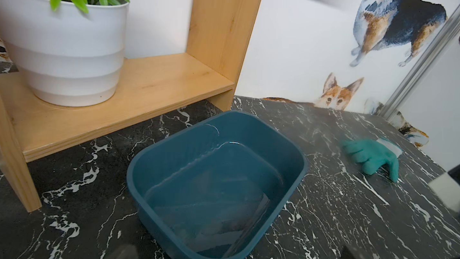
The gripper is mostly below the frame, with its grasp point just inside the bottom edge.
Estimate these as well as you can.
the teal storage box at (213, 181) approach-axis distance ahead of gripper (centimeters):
20.5
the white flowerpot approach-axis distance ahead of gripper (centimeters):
16.0
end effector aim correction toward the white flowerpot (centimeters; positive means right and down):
[-16.9, -6.4]
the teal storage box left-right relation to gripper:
left
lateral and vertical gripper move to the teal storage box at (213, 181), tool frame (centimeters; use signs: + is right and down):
[-4.1, 12.3]
